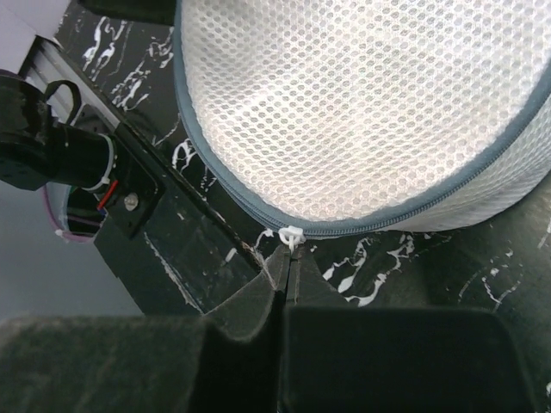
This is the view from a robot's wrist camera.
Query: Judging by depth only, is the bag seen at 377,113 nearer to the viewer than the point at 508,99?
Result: No
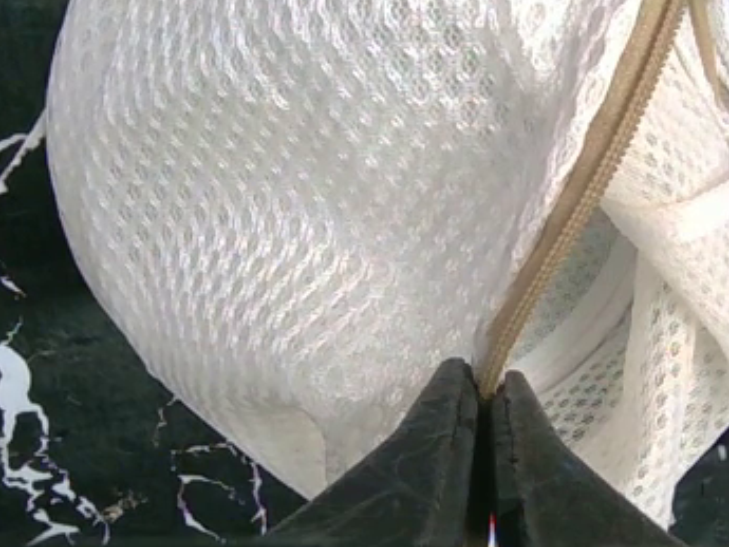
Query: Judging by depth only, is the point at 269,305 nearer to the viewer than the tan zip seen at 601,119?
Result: No
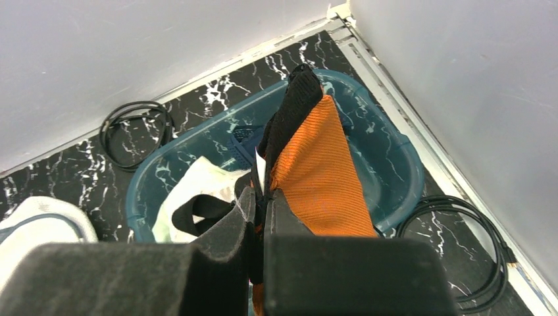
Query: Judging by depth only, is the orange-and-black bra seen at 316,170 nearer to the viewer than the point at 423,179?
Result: Yes
